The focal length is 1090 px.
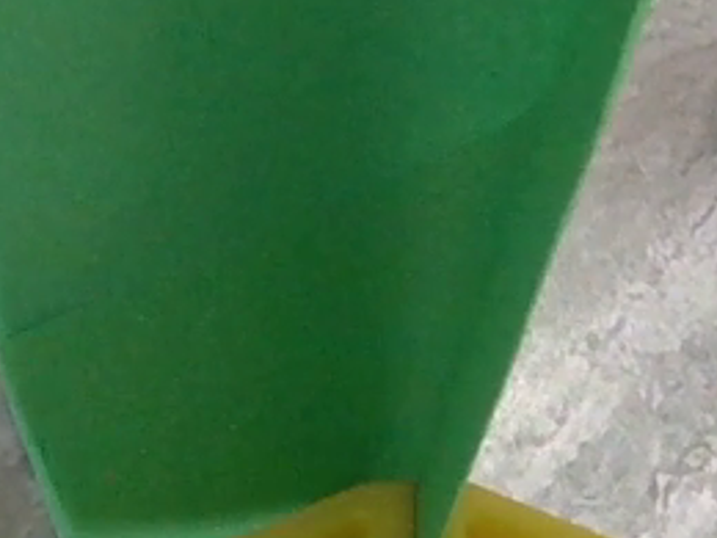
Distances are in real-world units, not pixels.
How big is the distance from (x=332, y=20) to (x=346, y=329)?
1.15 inches

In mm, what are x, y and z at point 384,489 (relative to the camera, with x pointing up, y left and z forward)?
(-17, -2, 90)

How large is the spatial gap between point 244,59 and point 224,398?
0.099 ft

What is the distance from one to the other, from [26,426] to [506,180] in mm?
54

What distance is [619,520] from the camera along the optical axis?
5.05 inches

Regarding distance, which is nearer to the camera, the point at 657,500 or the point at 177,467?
the point at 177,467

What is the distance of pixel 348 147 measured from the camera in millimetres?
102

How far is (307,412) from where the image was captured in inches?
4.05

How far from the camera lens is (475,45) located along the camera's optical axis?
0.110 m

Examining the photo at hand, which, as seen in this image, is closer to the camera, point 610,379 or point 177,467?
point 177,467

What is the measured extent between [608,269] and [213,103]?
0.054 meters

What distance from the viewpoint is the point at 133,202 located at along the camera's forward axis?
9.2cm

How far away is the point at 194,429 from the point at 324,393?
0.042ft

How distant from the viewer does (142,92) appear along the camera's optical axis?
91mm

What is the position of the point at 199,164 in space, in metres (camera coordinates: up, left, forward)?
(0.009, 0.014, 0.095)

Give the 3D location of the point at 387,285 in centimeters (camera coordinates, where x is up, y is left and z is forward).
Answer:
(-0.1, -0.3, 10.5)

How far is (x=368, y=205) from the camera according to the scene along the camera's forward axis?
10.4cm

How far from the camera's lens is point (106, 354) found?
0.092 metres

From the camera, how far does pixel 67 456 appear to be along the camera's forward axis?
9.1cm
